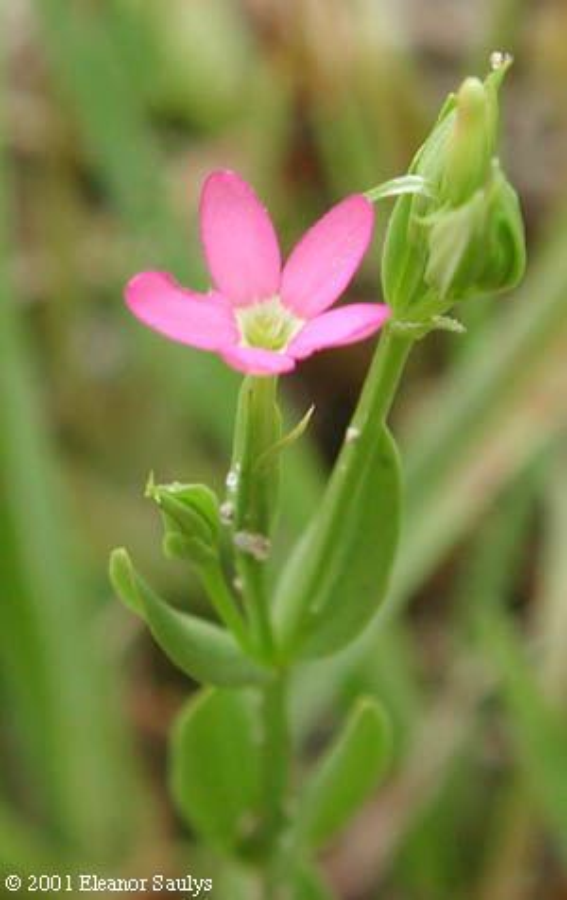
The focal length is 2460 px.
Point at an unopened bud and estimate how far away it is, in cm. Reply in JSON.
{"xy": [188, 519], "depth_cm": 10.2}
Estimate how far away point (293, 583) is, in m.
0.110
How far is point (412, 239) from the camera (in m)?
0.099
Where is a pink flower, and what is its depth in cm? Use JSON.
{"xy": [259, 284], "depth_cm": 10.1}
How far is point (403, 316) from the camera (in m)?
0.100
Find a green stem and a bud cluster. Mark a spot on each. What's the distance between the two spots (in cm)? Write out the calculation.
Green stem: at (256, 498), depth: about 10.3 cm
Bud cluster: at (456, 212), depth: about 9.5 cm
Offset across the image: about 1.4 cm
Depth offset = 10.3 - 9.5 = 0.8 cm
Total distance = sqrt(offset across the image^2 + depth offset^2) = sqrt(1.4^2 + 0.8^2) = 1.6 cm
